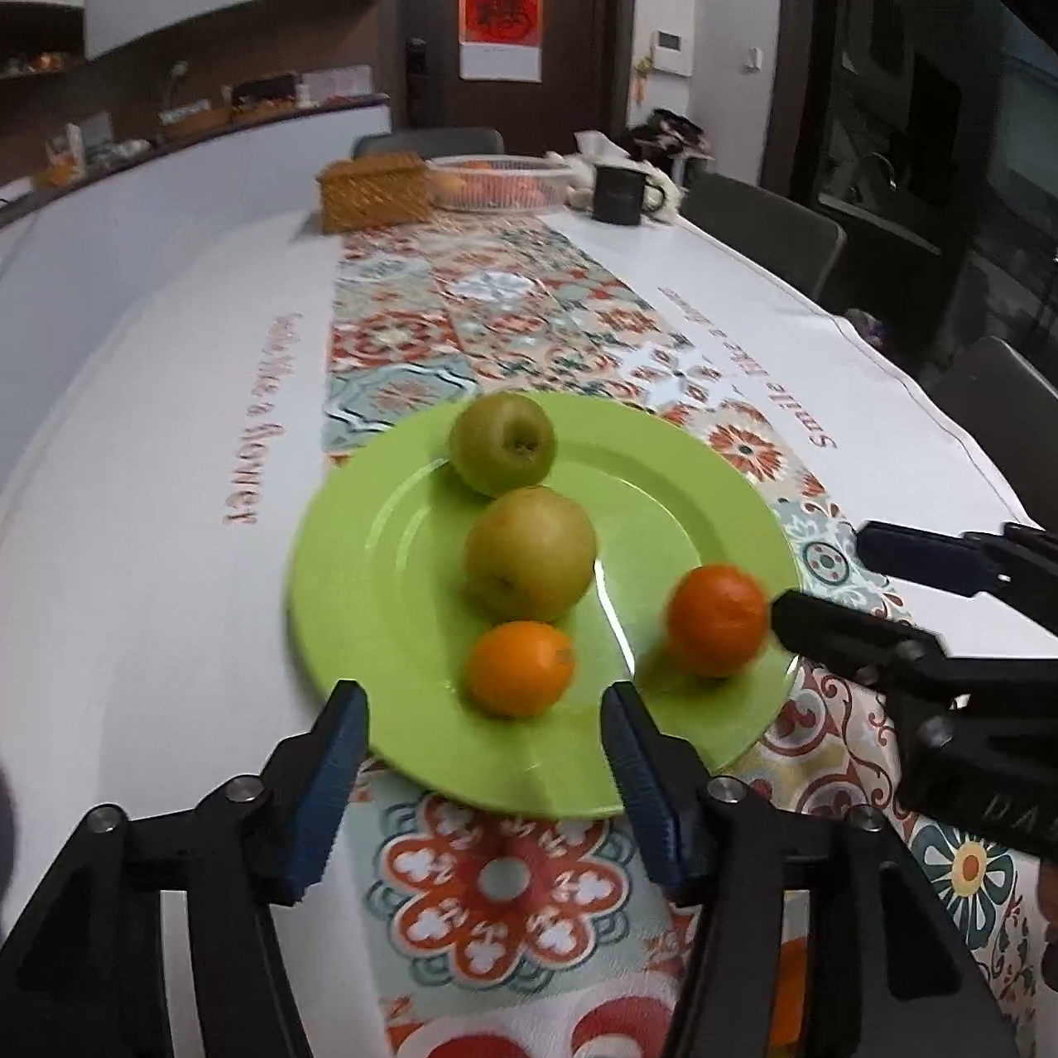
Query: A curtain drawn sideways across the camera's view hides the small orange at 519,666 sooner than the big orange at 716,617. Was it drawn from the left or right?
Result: left
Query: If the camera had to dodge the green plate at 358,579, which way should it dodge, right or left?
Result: right
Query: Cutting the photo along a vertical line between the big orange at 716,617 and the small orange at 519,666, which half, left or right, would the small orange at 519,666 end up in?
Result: left
